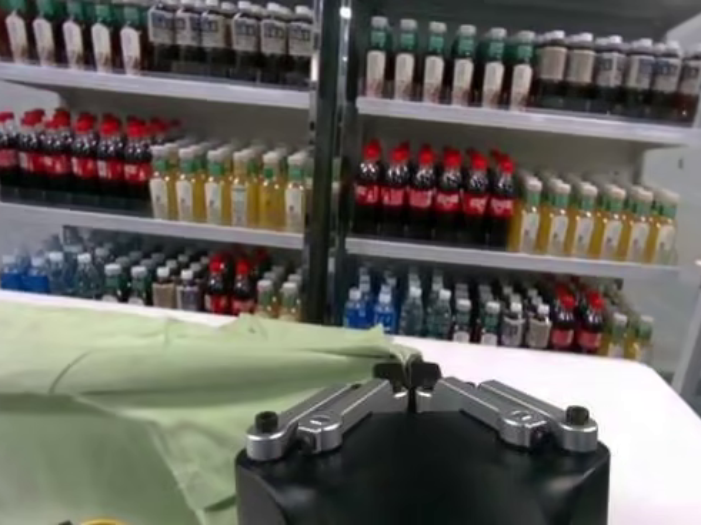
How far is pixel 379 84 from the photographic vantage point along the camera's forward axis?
118.9 centimetres

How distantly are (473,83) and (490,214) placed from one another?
337 mm

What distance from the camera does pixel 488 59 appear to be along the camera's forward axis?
1.14 m

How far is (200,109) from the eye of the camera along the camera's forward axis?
152.6 cm

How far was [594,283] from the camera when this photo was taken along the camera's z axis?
135.9 centimetres

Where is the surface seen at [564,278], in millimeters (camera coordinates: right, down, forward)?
(647, 49, 1374)

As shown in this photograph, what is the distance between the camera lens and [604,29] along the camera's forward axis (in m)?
1.31

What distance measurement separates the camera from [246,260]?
1.38 metres

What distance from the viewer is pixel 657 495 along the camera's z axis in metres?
0.32

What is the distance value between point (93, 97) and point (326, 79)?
0.91m

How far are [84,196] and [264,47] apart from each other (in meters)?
0.63

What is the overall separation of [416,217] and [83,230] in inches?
43.44

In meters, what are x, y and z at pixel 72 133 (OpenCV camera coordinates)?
(-0.741, -0.346, 1.340)

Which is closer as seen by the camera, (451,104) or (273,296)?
(451,104)

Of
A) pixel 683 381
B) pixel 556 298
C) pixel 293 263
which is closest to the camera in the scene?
pixel 683 381

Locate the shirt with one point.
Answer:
(106, 387)

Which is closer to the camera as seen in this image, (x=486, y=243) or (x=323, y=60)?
(x=323, y=60)

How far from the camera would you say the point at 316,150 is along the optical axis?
111.7 centimetres
